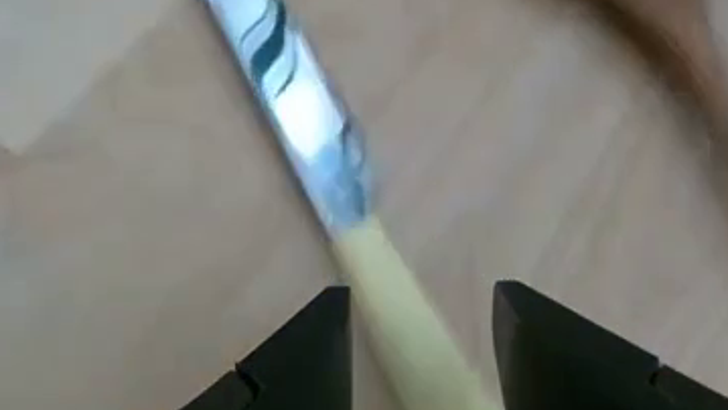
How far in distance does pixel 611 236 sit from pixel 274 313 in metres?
0.079

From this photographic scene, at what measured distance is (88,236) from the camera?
0.120 m

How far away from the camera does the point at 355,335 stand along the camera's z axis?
0.128 m

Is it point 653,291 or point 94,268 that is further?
point 653,291

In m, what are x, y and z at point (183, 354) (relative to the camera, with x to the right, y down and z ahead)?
(-0.033, 0.027, 0.119)

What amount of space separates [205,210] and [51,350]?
1.44 inches

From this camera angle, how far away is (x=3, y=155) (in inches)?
4.72

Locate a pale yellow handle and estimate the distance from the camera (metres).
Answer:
(404, 315), 0.132 metres

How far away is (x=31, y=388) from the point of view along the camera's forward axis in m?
0.111

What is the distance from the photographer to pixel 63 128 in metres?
0.124

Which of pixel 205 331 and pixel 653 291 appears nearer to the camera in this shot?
pixel 205 331

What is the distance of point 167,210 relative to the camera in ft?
0.411

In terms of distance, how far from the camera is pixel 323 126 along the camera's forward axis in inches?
5.36

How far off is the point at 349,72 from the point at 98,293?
0.225ft

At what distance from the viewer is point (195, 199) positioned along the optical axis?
127 millimetres

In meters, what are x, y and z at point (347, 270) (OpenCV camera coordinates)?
(-0.003, 0.013, 0.131)

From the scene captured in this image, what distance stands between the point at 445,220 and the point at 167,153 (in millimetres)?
59

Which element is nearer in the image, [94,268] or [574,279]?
[94,268]
